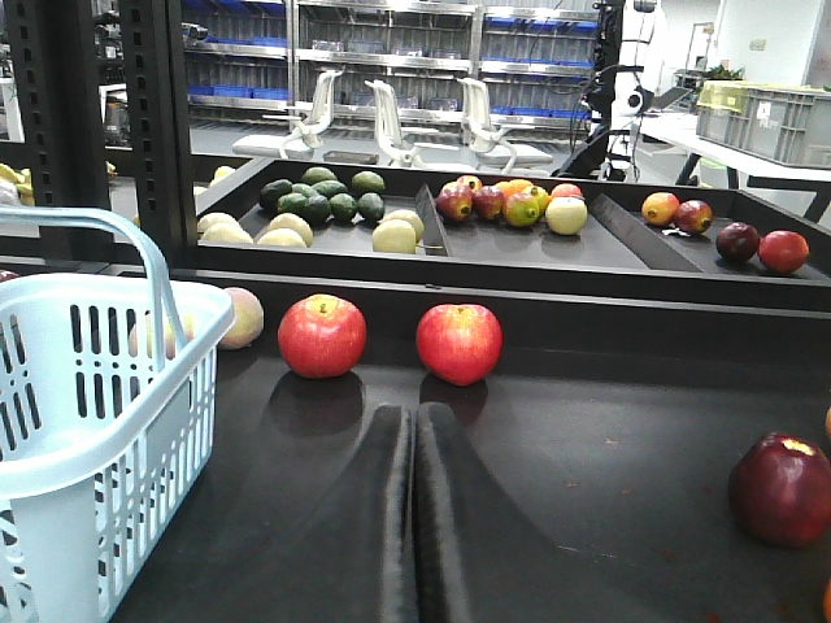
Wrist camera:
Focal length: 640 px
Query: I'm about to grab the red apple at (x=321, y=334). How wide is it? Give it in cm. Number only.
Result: 10
